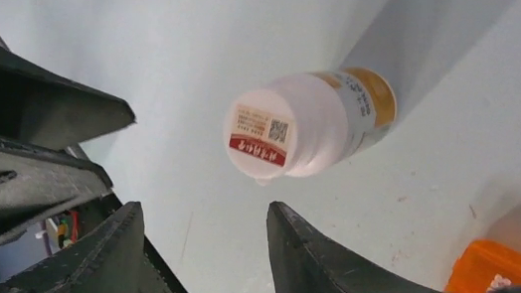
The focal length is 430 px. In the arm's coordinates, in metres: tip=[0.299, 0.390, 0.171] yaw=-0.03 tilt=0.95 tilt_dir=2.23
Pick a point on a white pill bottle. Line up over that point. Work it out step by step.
White pill bottle: at (301, 121)
Going straight down, the gripper lands at: (279, 180)
Gap right in the image: about 0.007 m
Gap up in the image: about 0.025 m
Image right, in the arm's axes = (cos(yaw), sin(yaw)) = (cos(-0.03), sin(-0.03)) = (1.000, -0.030)
Image up, in the arm's axes = (-sin(yaw), cos(yaw)) = (0.030, 1.000)
Move = gap right * image right + gap up * image up = 0.007 * (1.000, -0.030) + 0.025 * (0.030, 1.000) = (0.008, 0.025) m
New position = tip + move = (0.299, 0.390) + (0.008, 0.025) = (0.307, 0.415) m
Length of the move = sqrt(0.008^2 + 0.025^2) = 0.026 m
Lined up to begin with (within 0.02 m)? 0.026 >= 0.02, so no
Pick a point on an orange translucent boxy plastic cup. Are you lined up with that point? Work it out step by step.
Orange translucent boxy plastic cup: at (492, 267)
Going straight down, the gripper lands at: (279, 180)
Gap right in the image: about 0.071 m
Gap up in the image: about -0.051 m
Image right, in the arm's axes = (cos(yaw), sin(yaw)) = (cos(-0.03), sin(-0.03)) = (1.000, -0.030)
Image up, in the arm's axes = (-sin(yaw), cos(yaw)) = (0.030, 1.000)
Move = gap right * image right + gap up * image up = 0.071 * (1.000, -0.030) + (-0.051) * (0.030, 1.000) = (0.069, -0.053) m
New position = tip + move = (0.299, 0.390) + (0.069, -0.053) = (0.368, 0.337) m
Length of the move = sqrt(0.069^2 + (-0.053)^2) = 0.087 m
Lined up (within 0.02 m)? 0.087 >= 0.02, so no
